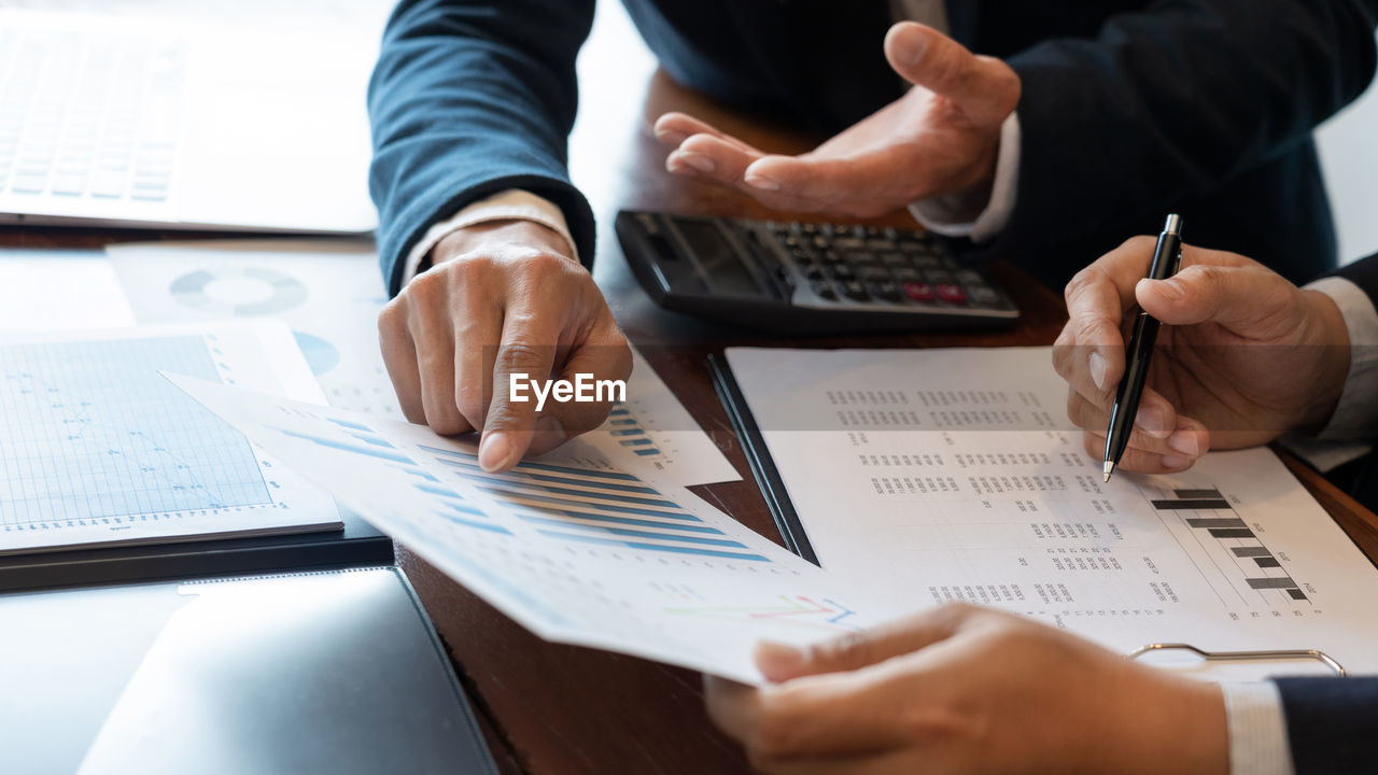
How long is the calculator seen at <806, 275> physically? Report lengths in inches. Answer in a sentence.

The longest visible dimension of the calculator seen at <806, 275> is 8 in.

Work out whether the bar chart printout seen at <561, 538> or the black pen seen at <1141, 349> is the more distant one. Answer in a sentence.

Checking the bar chart printout seen at <561, 538> against the black pen seen at <1141, 349>, the farther from the camera turns out to be the black pen.

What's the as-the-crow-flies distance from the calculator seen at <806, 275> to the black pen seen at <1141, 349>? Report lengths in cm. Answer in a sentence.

Taking depth into account, the calculator seen at <806, 275> and the black pen seen at <1141, 349> are 18 cm apart.

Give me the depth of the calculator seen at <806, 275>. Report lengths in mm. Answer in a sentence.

Along the camera's viewing axis, the calculator seen at <806, 275> is 728 mm out.

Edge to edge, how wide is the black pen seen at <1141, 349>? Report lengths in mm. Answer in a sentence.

The black pen seen at <1141, 349> has a width of 10 mm.

